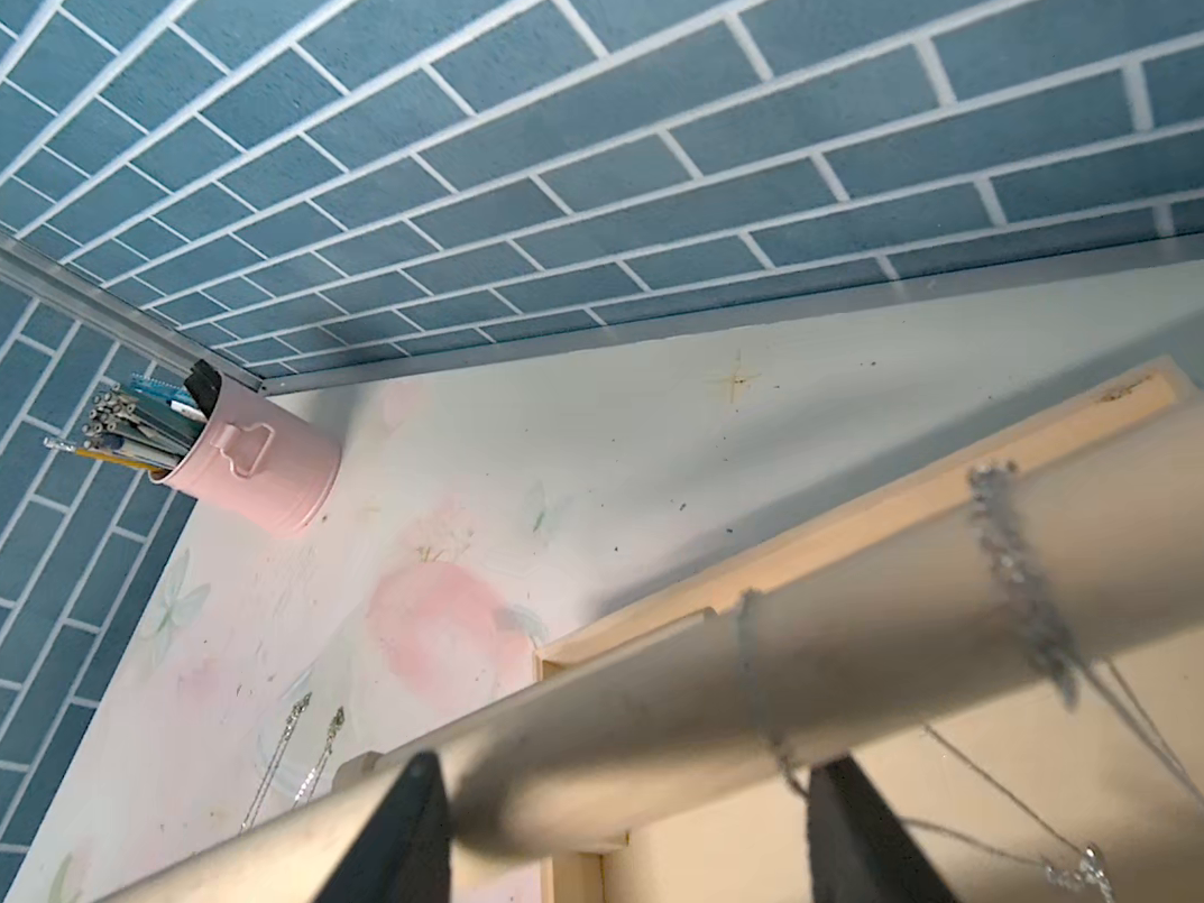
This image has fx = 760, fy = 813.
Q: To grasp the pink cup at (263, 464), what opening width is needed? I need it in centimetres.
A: 11.2
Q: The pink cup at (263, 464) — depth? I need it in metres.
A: 0.615
